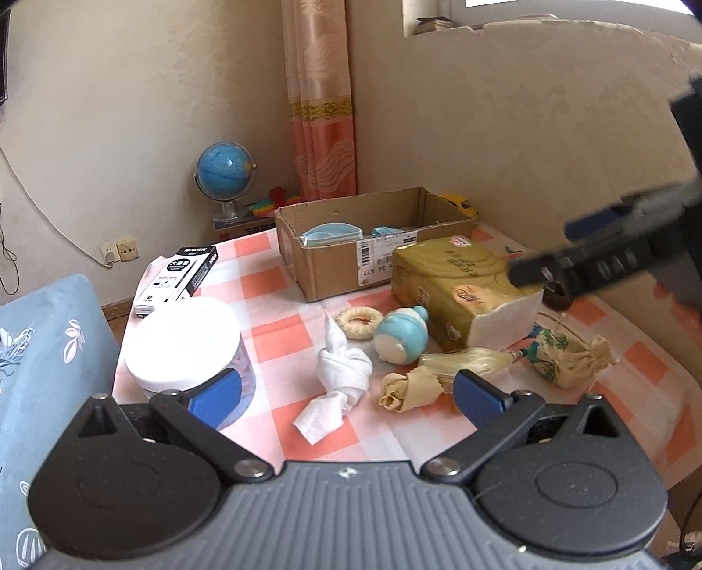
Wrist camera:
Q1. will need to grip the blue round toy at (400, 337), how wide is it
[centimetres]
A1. About 4.5 cm

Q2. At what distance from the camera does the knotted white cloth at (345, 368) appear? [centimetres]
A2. About 24.1 cm

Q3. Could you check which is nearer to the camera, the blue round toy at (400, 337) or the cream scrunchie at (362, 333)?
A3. The blue round toy

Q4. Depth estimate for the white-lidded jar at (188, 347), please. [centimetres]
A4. About 21.7 cm

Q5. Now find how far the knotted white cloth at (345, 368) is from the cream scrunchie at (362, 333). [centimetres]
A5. About 7.0 cm

